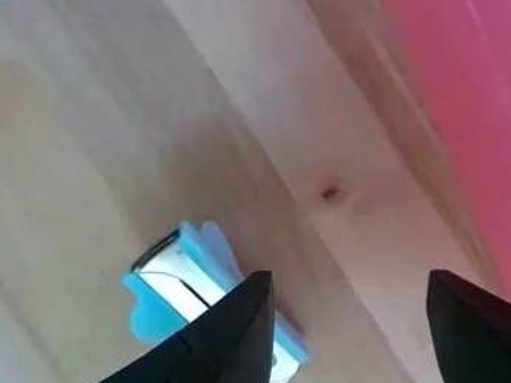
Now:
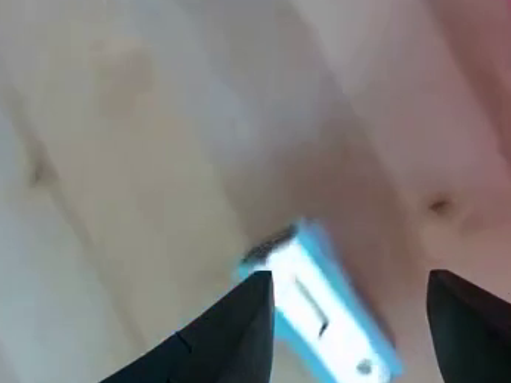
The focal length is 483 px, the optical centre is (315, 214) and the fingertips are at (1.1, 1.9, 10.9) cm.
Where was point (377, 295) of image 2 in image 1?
[280, 287]
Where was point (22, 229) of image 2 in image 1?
out of view
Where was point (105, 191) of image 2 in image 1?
out of view
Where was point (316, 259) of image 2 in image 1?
[197, 259]
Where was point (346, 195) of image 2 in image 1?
[237, 192]
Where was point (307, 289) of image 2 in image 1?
[192, 287]
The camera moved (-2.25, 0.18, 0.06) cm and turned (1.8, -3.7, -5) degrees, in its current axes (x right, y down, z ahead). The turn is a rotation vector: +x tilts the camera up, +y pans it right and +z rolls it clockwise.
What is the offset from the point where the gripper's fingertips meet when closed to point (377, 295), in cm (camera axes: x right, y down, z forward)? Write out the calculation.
In image 1: (280, 287)
Lens distortion: small
With the camera's turn undone = (280, 287) rotated by (-1.8, 3.7, 5) degrees = (304, 300)
Disparity in x = 304 - 377 = -73 px
Pixels from centre = 304 - 315 = -11 px
Depth = (focal length * move right - pixels from centre * move ahead) / disparity = (483 * (-2.25) - (-11) * 0.06) / (-73) = (-1086.75 - (-0.66)) / (-73) = -1086.09 / (-73) = 14.9 cm
Right of the camera = (x - centre x) * depth / focal length = (377 - 315) * 14.9 / 483 = 1.9 cm
Down from the camera = (y - centre y) * depth / focal length = (295 - 214) * 14.9 / 483 = 2.5 cm
Offset = (right, down, depth) - fingertips = (1.9, 2.5, 14.9) - (1.1, 1.9, 10.9) = (0.8, 0.6, 4.0) cm
Between the fingers? no
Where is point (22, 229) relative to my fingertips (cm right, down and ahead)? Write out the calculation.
In image 1: out of view, so can't triangulate
Depth ≈ 15.5 cm
Right of the camera = (x - centre x) * depth / focal length = (22 - 315) * 15.5 / 483 = -9.4 cm
Down from the camera = (y - centre y) * depth / focal length = (229 - 214) * 15.5 / 483 = 0.5 cm
Offset = (right, down, depth) - fingertips = (-9.4, 0.5, 15.5) - (1.1, 1.9, 10.9) = (-10.5, -1.4, 4.6) cm
Between the fingers? no
